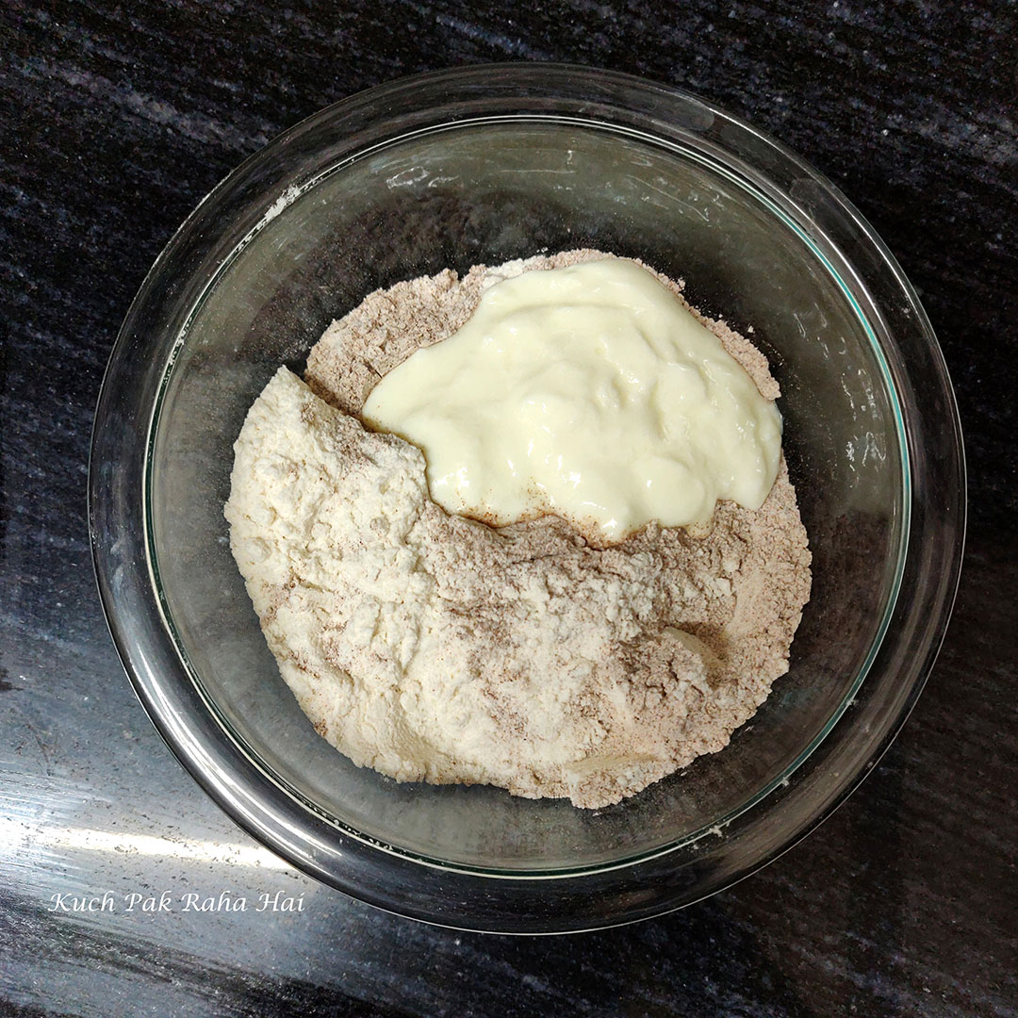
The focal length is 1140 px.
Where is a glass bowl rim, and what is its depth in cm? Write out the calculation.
Position in the image: (174, 675)
Edges: (187, 766), (779, 143)
Apparent size = √((779 - 187)² + (766 - 143)²) = 859 px
Physical size ≈ 22.8 cm
Depth = focal length × physical size / apparent size = 1140 × 22.8 / 859 = 30.3 cm
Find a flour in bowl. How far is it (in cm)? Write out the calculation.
Position in the image: (495, 598)
Edges: (234, 463), (751, 712)
Apparent size = √((751 - 234)² + (712 - 463)²) = 574 px
Physical size ≈ 14.7 cm
Depth = focal length × physical size / apparent size = 1140 × 14.7 / 574 = 29.2 cm
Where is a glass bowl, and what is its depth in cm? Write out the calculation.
Position in the image: (499, 211)
Edges: (114, 357), (951, 589)
Apparent size = √((951 - 114)² + (589 - 357)²) = 869 px
Physical size ≈ 23.3 cm
Depth = focal length × physical size / apparent size = 1140 × 23.3 / 869 = 30.6 cm
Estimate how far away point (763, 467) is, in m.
0.31
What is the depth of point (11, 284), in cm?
34.0
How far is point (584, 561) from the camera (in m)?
0.29
